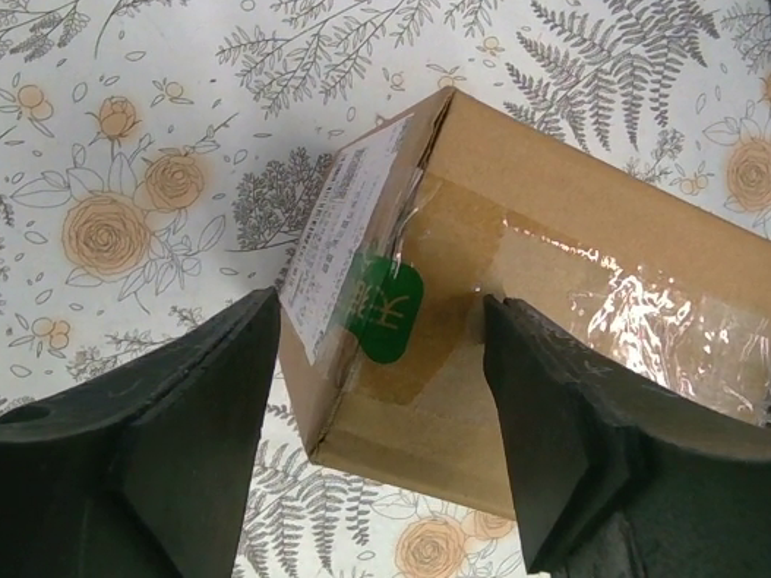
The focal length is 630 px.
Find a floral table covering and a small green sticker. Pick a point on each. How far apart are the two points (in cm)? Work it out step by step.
Floral table covering: at (81, 59), depth ≈ 29.2 cm
Small green sticker: at (382, 296), depth ≈ 14.6 cm
Gap across the image ≈ 17.1 cm
Depth gap = 29.2 − 14.6 = 14.6 cm
Total distance = √(gap across the image² + depth gap²) = √(17.1² + 14.6²) = 22.5 cm
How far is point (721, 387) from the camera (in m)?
0.160
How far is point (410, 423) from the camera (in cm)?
14.7
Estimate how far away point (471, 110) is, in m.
0.153
